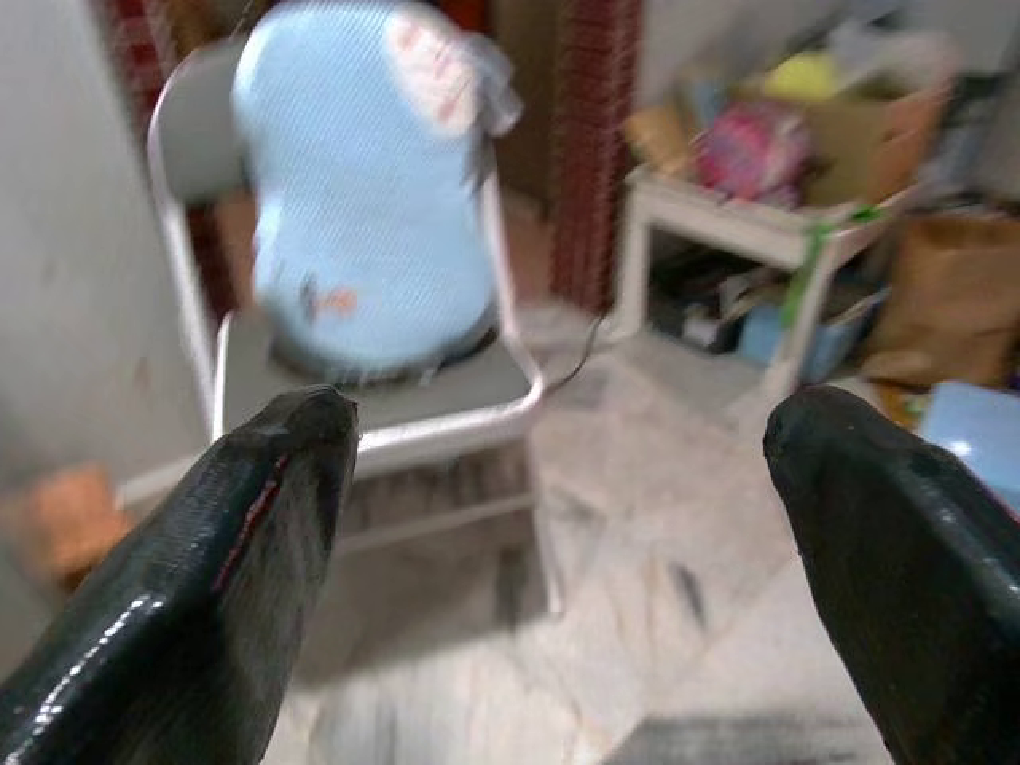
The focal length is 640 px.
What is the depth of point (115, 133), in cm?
87.1
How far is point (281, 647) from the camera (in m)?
0.074
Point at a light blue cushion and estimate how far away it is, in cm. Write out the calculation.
Pixel: (373, 270)
Endpoints: (256, 190), (477, 185)
Apparent size = √((477 − 256)² + (190 − 185)²) = 221 px
Physical size ≈ 28.1 cm
Depth = focal length × physical size ÷ apparent size = 640 × 28.1 ÷ 221 = 81.4 cm
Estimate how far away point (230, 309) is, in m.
1.015
